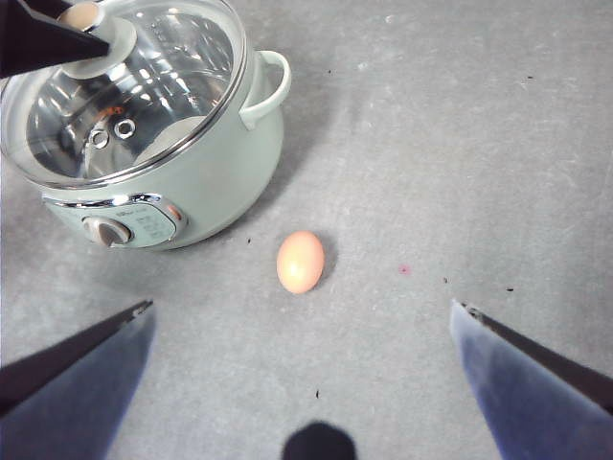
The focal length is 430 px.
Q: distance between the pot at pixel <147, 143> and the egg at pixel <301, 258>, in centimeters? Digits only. 25.0
